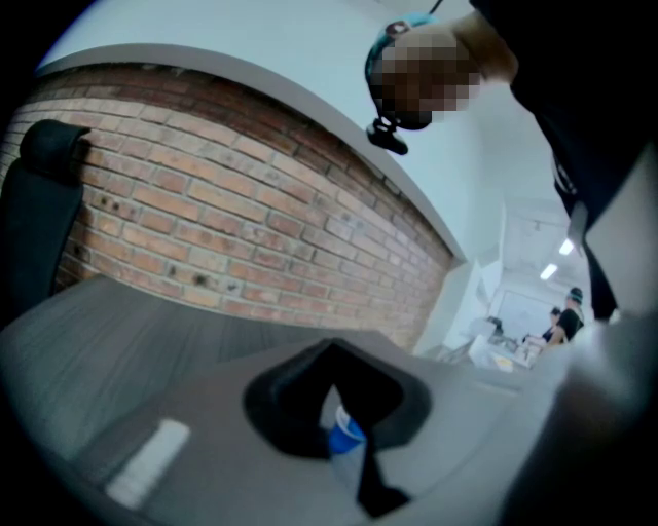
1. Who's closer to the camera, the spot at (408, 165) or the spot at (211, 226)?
spot at (211, 226)
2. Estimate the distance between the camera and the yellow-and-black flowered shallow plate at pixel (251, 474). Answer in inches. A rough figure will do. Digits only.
Not visible
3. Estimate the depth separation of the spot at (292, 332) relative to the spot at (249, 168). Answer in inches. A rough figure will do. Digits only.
5
